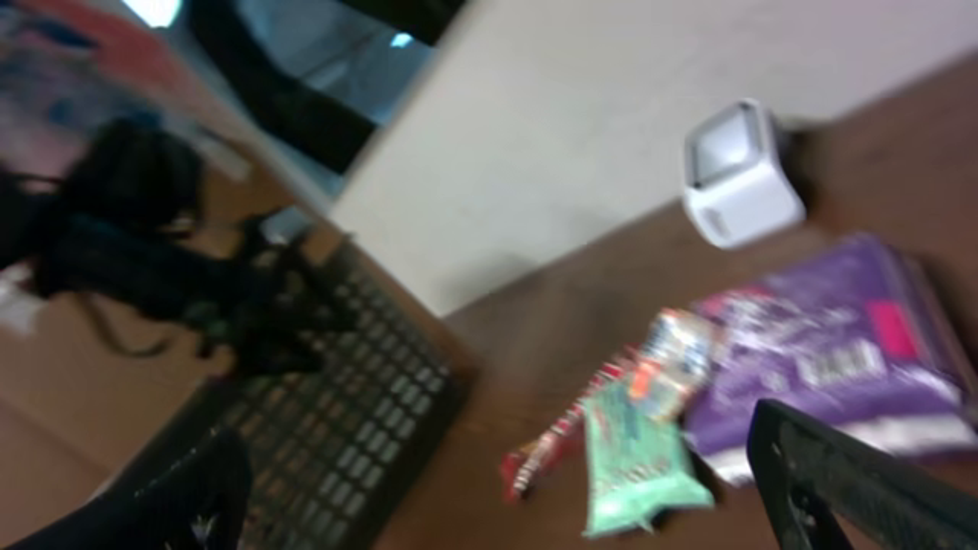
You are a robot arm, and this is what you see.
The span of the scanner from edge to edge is 8.9 cm.
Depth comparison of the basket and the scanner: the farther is the basket.
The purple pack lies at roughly 24.5 cm from the camera.
